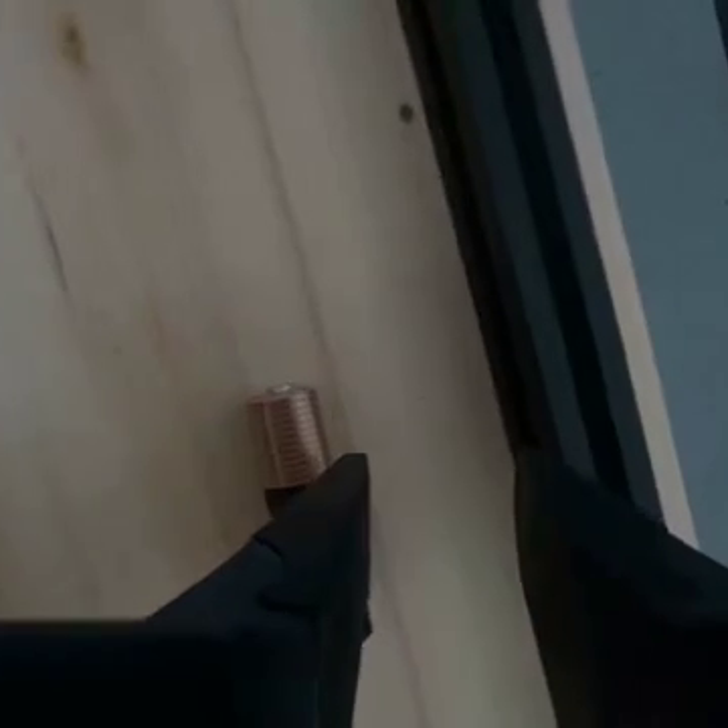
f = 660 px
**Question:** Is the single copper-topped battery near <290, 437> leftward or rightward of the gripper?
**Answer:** Going by the photo, left.

